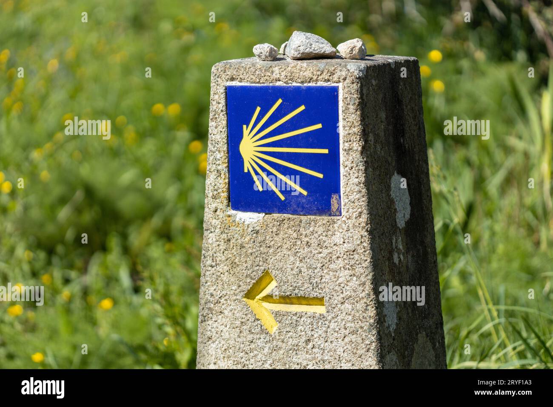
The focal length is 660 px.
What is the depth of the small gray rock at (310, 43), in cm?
190.9
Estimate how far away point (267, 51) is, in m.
1.947
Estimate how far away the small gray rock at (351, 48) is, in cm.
193.1
